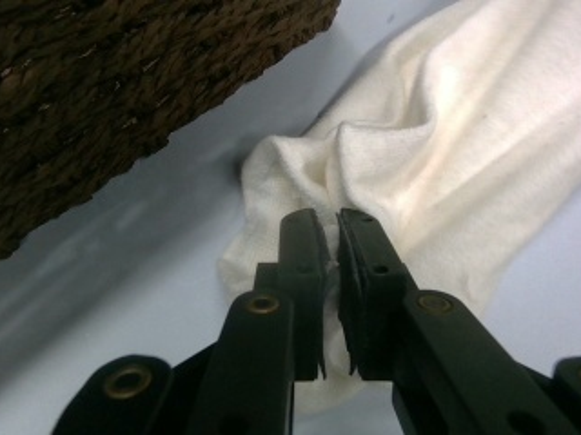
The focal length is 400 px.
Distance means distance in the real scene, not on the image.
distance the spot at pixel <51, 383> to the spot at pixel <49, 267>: 32 mm
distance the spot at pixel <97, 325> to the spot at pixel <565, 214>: 155 mm
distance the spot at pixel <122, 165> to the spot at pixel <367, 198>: 73 mm
